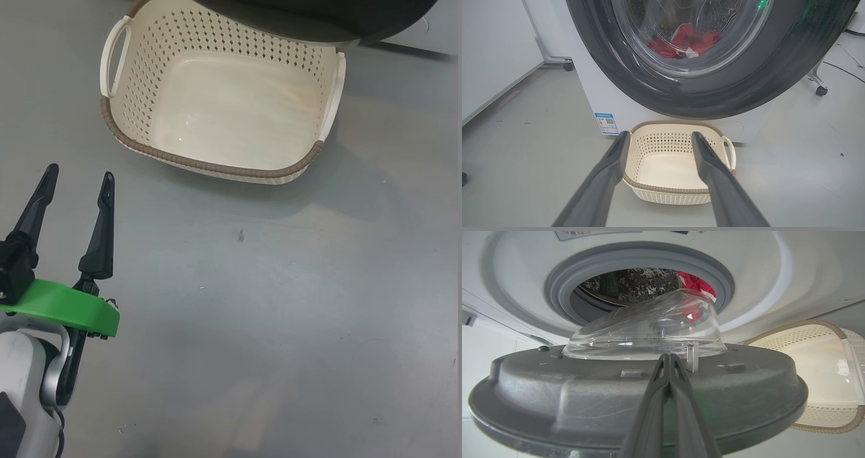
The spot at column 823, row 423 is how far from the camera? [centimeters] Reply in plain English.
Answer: Maybe 35.4 centimeters.
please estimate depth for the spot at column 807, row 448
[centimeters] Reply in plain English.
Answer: 39.0 centimeters.
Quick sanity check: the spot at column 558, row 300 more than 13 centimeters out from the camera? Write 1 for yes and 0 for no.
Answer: 1
